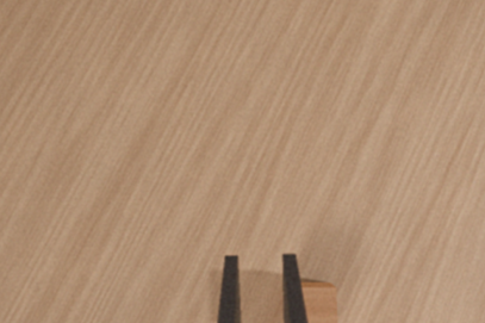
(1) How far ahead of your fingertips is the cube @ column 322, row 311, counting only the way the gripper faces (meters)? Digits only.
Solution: 0.216
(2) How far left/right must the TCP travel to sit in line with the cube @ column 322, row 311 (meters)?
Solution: 0.049 to the right
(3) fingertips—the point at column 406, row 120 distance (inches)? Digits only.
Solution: 13.3
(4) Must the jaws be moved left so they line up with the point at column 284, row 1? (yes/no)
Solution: no
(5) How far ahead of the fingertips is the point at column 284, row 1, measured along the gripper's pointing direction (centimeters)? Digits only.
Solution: 36.1
